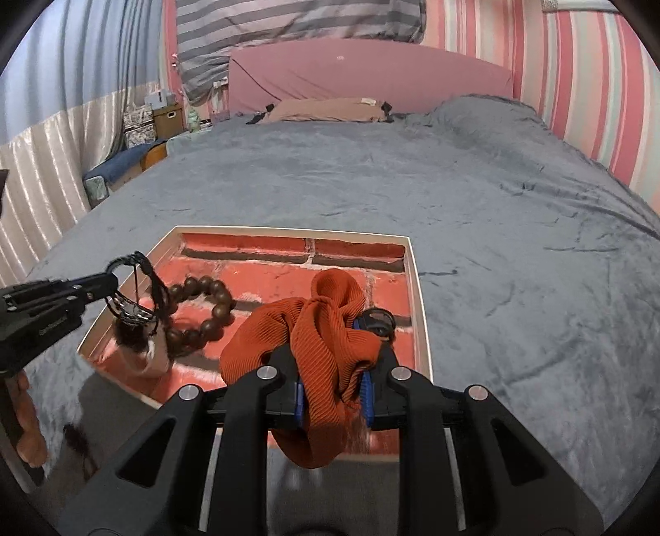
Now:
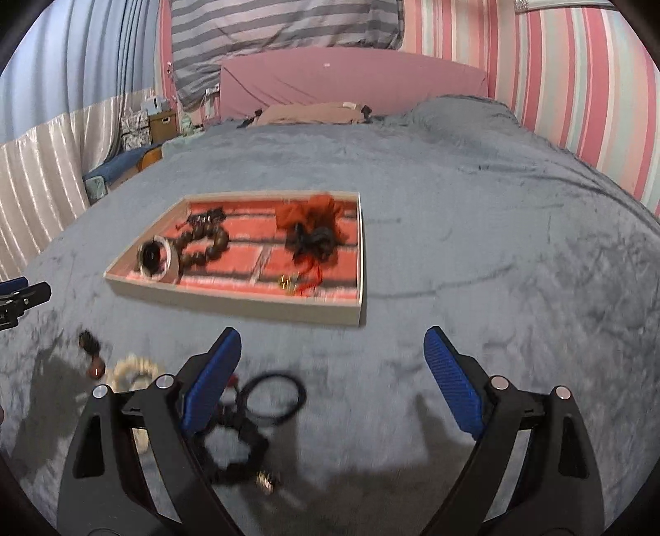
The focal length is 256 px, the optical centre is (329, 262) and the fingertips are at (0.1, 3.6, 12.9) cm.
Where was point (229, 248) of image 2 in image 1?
[233, 318]
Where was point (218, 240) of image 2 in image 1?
[217, 309]
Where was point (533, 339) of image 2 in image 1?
[591, 438]
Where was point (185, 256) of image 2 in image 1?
[174, 334]
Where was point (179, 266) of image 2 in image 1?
[167, 349]
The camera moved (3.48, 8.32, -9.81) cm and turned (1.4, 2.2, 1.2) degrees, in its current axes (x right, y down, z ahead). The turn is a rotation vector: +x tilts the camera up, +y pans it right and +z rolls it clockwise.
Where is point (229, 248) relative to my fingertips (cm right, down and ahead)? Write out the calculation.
Match in image 1: (233, 318)
Lens distortion: small
With the camera's turn undone = (233, 318) rotated by (-1.4, -2.2, -1.2) degrees = (222, 328)
Shift in y = 328 − 248 = 80 px
Pixels from centre = 328 − 262 = 66 px
Depth = (focal length × move down − pixels from centre × move ahead) / shift = (256 × 8.32 − 66 × (-9.81)) / 80 = (2129.92 − (-647.46)) / 80 = 2777.38 / 80 = 34.7 cm
Right of the camera ≈ -14.5 cm
Down from the camera ≈ -2.1 cm
From the fingertips = (right, down, depth) − fingertips = (-14.5, -2.1, 34.7) − (0.1, 3.6, 12.9) = (-14.6, -5.7, 21.8) cm
Between the fingers? no
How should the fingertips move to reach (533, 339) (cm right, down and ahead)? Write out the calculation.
Match in image 1: (591, 438)
Lens distortion: too large to triangulate
Depth by eye ≈ 19.5 cm
Right of the camera ≈ 21.4 cm
Down from the camera ≈ 8.1 cm
From the fingertips = (right, down, depth) − fingertips = (21.4, 8.1, 19.5) − (0.1, 3.6, 12.9) = (21.3, 4.5, 6.6) cm
Between the fingers? no
